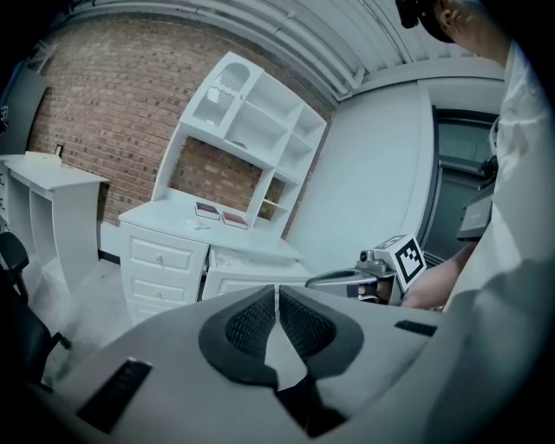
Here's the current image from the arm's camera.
> Could you estimate how far point [314, 198] is from the camera in inches? Digits only.
53.2
> How far off is point [199, 120] from whoever took this picture in inches? Digits only.
23.6
> Distance between point [187, 250] and point [314, 198] please
Report lengths in inches. Digits only.
47.8
> Could you estimate how far point [297, 223] is from the camera in inches? Digits only.
56.7
